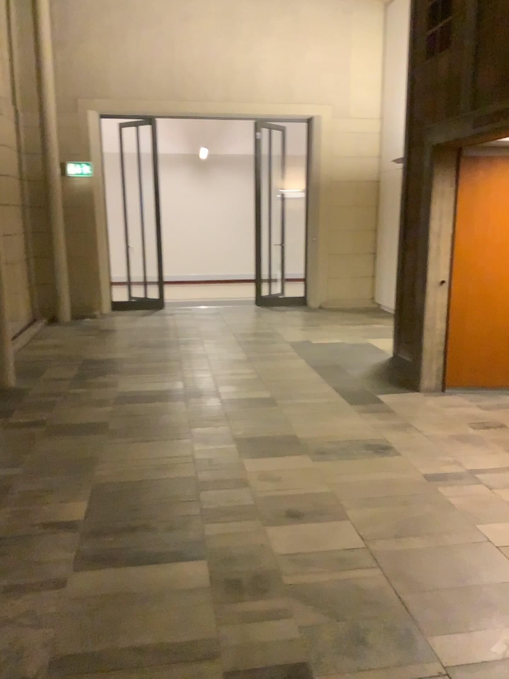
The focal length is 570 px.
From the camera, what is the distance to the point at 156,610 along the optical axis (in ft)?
7.32

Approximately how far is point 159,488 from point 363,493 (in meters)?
1.16

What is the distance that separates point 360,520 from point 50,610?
1.52 meters

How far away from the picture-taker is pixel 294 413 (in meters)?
4.51

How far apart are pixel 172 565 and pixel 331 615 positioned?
2.43 ft

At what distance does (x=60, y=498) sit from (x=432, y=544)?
196 cm

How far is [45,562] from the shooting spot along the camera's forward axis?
8.32 feet

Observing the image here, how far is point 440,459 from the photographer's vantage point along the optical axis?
144 inches

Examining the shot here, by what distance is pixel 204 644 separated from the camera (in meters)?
2.06

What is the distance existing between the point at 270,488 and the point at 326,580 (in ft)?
2.91

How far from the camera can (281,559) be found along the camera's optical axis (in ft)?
8.42

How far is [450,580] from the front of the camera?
7.95 feet

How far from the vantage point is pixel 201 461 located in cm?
361

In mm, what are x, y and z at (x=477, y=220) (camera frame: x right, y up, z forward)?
(1846, 922, 4668)

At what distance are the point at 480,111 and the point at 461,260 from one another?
1.23 metres

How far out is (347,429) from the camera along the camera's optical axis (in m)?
4.17

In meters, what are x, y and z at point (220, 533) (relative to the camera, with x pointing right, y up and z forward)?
(-0.16, -0.99, 2.78)

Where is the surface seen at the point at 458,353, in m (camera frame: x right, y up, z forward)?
(1.79, -0.18, 4.94)
